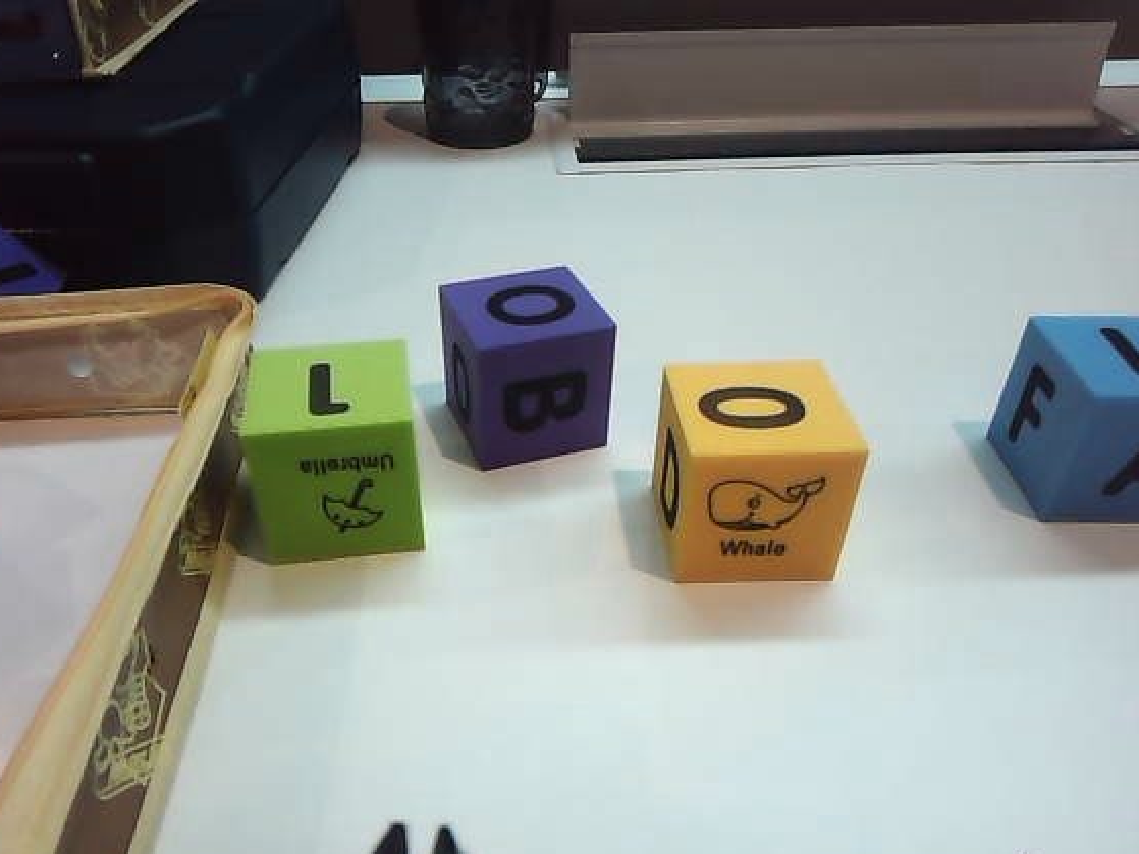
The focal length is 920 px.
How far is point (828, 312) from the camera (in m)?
0.43
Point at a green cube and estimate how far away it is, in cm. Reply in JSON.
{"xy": [331, 451], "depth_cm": 27.4}
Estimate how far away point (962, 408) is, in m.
0.36
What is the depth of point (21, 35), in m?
0.40
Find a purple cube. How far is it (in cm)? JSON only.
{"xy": [530, 365], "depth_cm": 31.7}
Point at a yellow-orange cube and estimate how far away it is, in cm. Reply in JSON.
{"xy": [756, 469], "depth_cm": 26.1}
